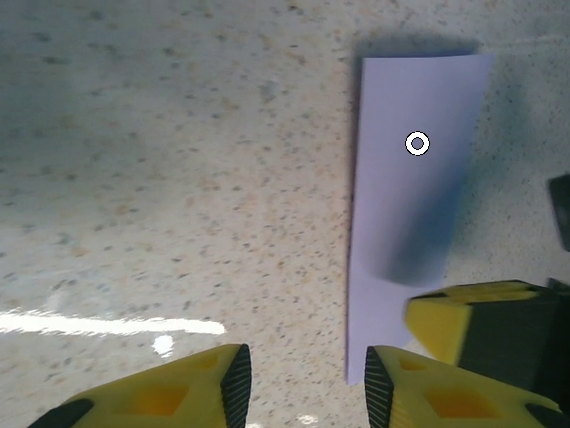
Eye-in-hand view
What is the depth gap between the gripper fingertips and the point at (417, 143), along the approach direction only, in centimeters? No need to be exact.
14 cm

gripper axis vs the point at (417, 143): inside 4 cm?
no

